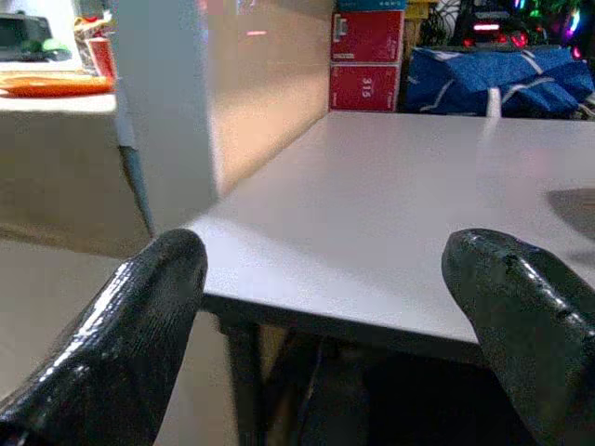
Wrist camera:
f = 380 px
Which is farther from the spot the photo was taken from, the spot at pixel x=122, y=24 or the spot at pixel x=567, y=400?
A) the spot at pixel x=567, y=400
B) the spot at pixel x=122, y=24
Answer:
B)
how far away is the spot at pixel x=540, y=267 from the camera in this shot
A) 44 mm
B) 70 mm
Answer:
B)
How much farther from the camera is the spot at pixel x=347, y=21 than the spot at pixel x=559, y=304?
A) 747 mm
B) 1294 mm
Answer:
A)
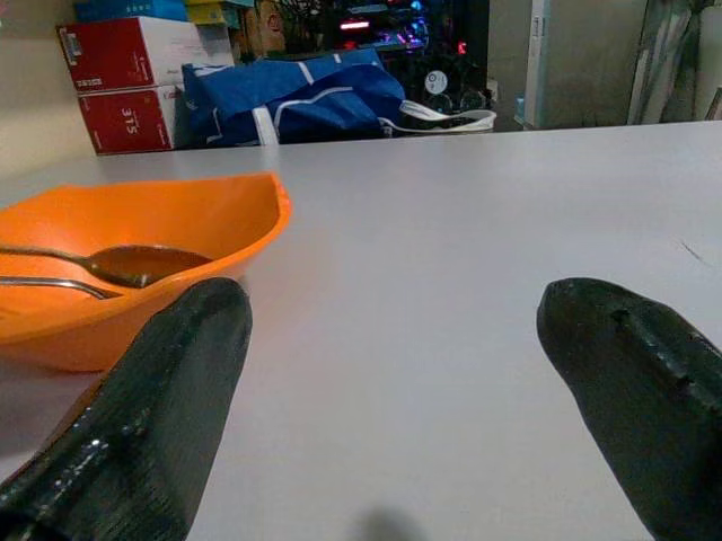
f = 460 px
Which is farther from the spot the photo was taken from, the spot at pixel x=128, y=73 or the spot at pixel x=402, y=37?
A) the spot at pixel x=402, y=37
B) the spot at pixel x=128, y=73
Answer:
A)
how far away is the spot at pixel x=364, y=419 from the camera in this shot
A) 63 mm
B) 166 mm
C) 102 mm
D) 268 mm
Answer:
B)
How much farther from the camera is the spot at pixel x=684, y=236 than the spot at pixel x=687, y=409?
A) 226 mm
B) 121 mm
Answer:
A)
